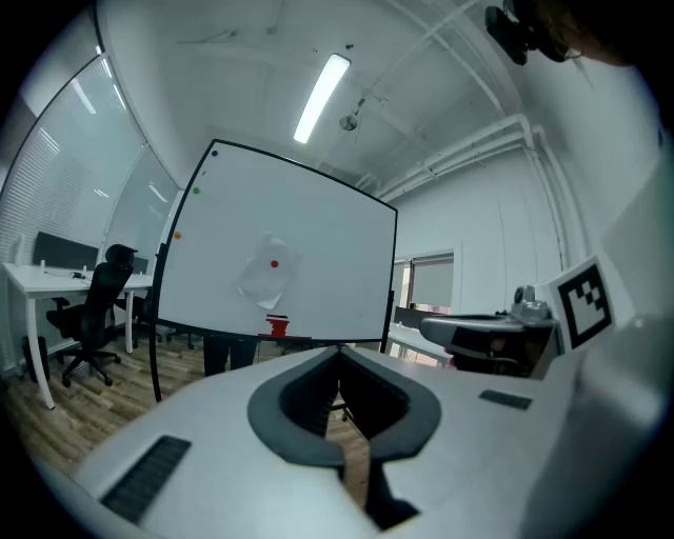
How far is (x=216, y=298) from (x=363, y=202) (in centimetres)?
92.4

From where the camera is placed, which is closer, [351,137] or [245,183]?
[245,183]

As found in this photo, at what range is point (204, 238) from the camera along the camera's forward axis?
54.7 centimetres

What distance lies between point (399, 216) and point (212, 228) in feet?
9.087

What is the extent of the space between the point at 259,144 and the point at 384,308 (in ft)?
11.360

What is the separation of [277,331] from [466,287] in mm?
1833

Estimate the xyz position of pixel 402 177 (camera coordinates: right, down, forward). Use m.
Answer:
(1.016, -1.422, 2.146)

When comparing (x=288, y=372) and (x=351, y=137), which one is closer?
(x=288, y=372)

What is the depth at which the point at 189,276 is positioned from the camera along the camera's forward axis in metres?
0.512

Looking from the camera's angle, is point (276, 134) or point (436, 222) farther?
point (276, 134)

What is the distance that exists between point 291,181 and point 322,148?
2466 millimetres

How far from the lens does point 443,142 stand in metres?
1.777

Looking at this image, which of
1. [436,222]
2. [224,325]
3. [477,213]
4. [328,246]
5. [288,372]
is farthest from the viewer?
[436,222]

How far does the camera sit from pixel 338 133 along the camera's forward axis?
6.961ft

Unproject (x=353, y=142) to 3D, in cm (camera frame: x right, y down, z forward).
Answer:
(27.9, -215.5, 226.7)

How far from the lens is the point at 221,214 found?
0.582 metres

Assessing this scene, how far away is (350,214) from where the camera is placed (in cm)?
87.3

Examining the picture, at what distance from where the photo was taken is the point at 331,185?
829mm

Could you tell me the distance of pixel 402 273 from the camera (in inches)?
98.61

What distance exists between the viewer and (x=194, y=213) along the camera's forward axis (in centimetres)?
52.5

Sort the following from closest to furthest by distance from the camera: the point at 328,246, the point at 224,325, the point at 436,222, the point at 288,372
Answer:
1. the point at 288,372
2. the point at 224,325
3. the point at 328,246
4. the point at 436,222

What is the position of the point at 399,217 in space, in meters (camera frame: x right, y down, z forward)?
(1.116, -0.928, 2.643)

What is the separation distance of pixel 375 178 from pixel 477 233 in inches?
81.12
